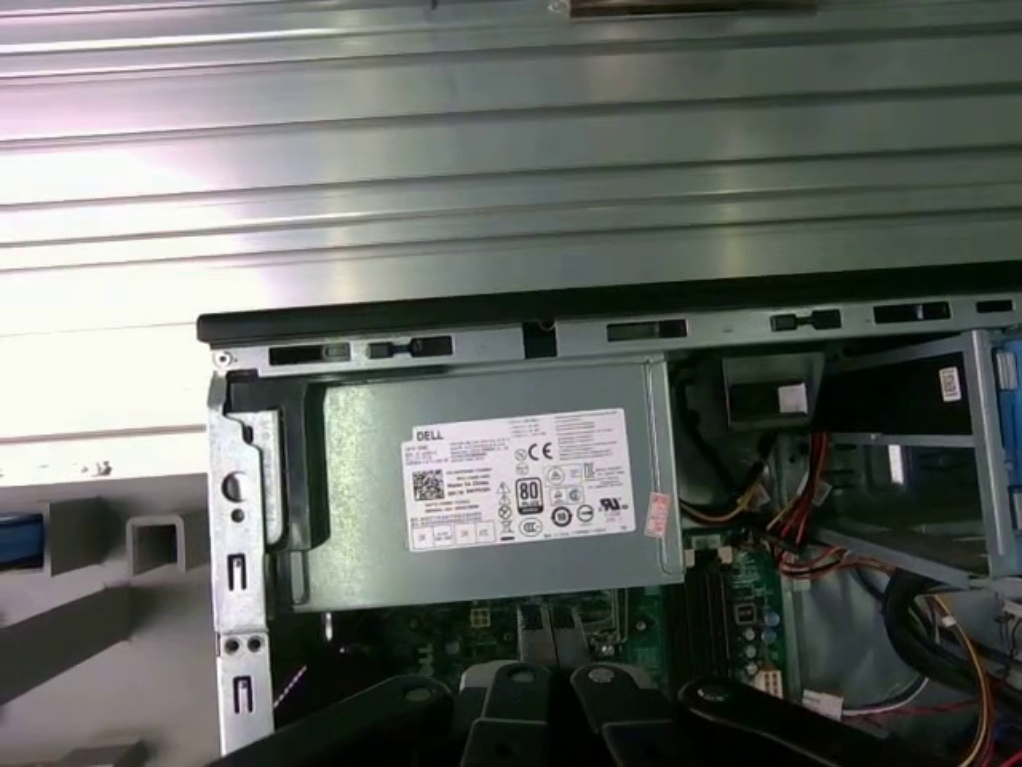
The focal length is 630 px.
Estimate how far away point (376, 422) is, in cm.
21.5
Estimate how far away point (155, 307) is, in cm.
37.6
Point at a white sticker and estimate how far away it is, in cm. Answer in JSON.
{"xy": [530, 478], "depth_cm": 21.5}
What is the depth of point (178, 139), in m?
0.383
